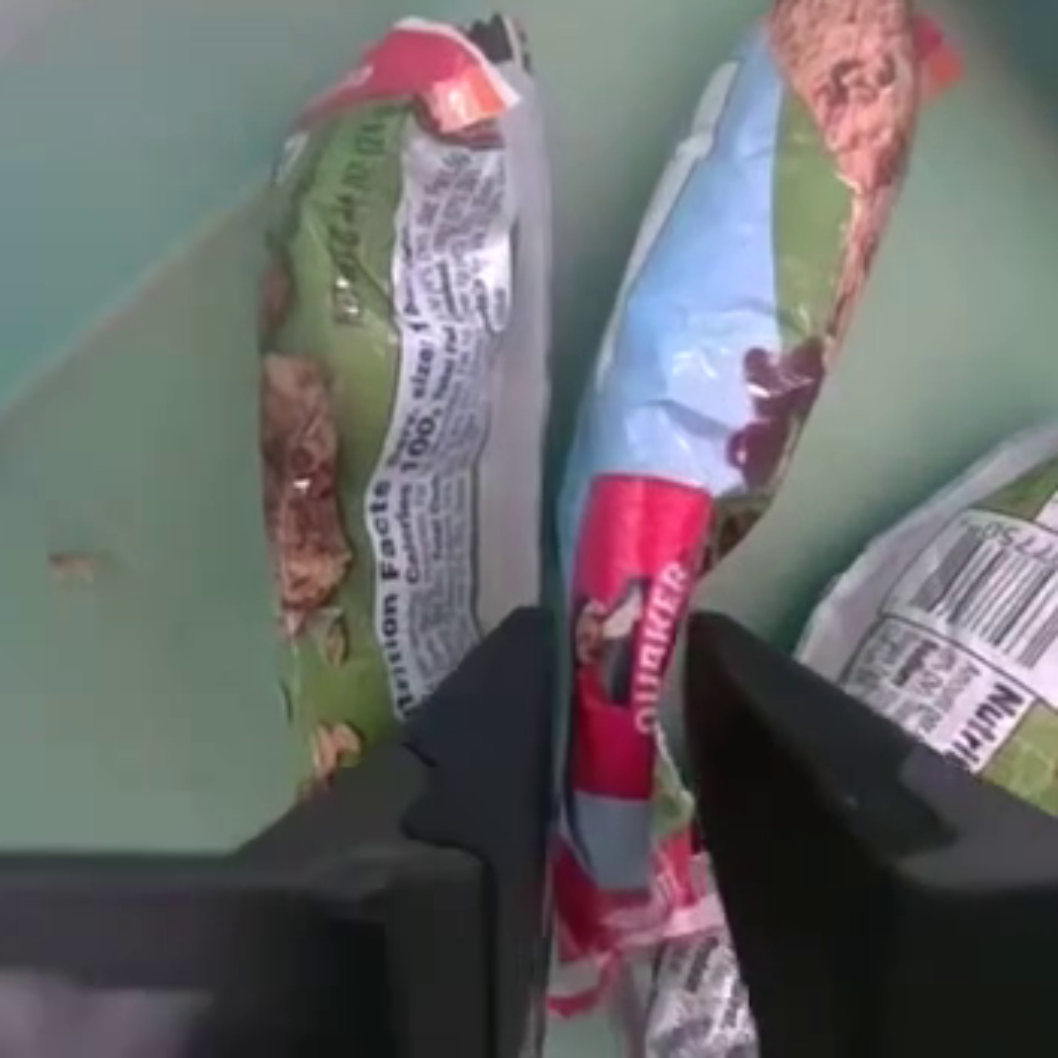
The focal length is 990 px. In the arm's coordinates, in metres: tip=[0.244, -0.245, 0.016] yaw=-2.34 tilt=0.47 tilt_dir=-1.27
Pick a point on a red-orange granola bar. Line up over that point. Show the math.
Red-orange granola bar: at (689, 544)
Spot straight below the gripper: (620, 678)
Offset right in the picture: about 0.002 m
Offset up in the picture: about 0.014 m
Picture right, in the arm's axes = (cos(yaw), sin(yaw)) = (cos(-2.34), sin(-2.34)) = (-0.696, -0.718)
Picture up, in the arm's axes = (-sin(yaw), cos(yaw)) = (0.718, -0.696)
Move = offset right * picture right + offset up * picture up = 0.002 * (-0.696, -0.718) + 0.014 * (0.718, -0.696) = (0.009, -0.011) m
New position = tip + move = (0.244, -0.245) + (0.009, -0.011) = (0.253, -0.256) m
Length of the move = sqrt(0.009^2 + (-0.011)^2) = 0.014 m
Already lined up (within 0.02 m)? 0.014 < 0.02, so yes
